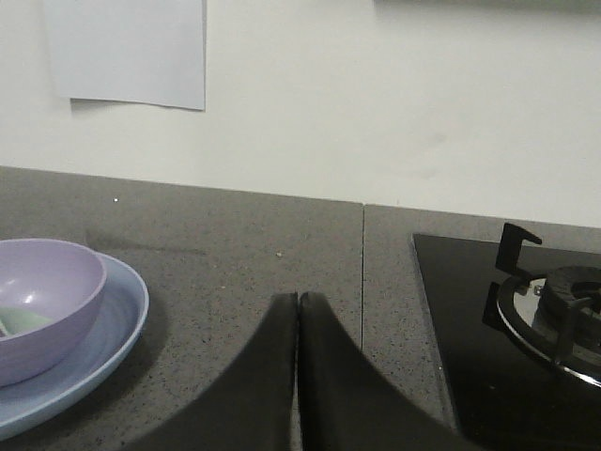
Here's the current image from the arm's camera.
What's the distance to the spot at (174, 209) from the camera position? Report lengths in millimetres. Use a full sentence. From the viewpoint of this photo, the spot at (174, 209) is 625 mm away.
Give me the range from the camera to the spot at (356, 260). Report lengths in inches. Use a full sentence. The distance between the lens and the spot at (356, 260) is 20.2 in.
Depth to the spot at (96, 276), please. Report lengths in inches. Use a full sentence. From where the picture was taken, the spot at (96, 276) is about 13.6 in away.
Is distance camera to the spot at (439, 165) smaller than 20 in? No
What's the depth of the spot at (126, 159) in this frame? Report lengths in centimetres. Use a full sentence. The distance between the lens and the spot at (126, 159) is 71.2 cm.
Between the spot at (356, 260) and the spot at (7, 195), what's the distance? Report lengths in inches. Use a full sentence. The distance from the spot at (356, 260) to the spot at (7, 195) is 19.3 in.
